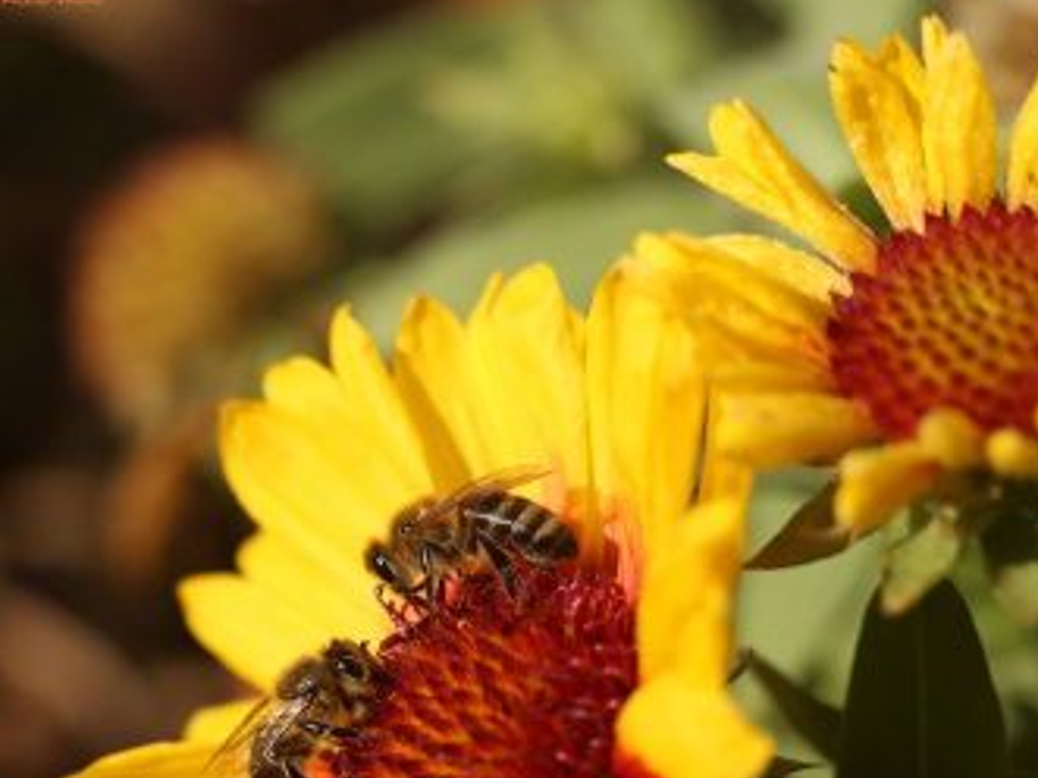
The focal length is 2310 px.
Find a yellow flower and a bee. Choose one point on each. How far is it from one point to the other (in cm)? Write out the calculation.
Yellow flower: pixel (450, 767), depth ≈ 15.7 cm
Bee: pixel (468, 534), depth ≈ 15.5 cm
Gap across the image ≈ 1.6 cm
Depth gap = 15.7 − 15.5 = 0.2 cm
Distance = √(gap across the image² + depth gap²) = √(1.6² + 0.2²) = 1.6 cm
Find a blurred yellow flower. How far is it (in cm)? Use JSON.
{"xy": [942, 280], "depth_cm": 14.0}
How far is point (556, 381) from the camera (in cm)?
15.0
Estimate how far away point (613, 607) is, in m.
0.155
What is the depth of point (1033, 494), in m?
0.134
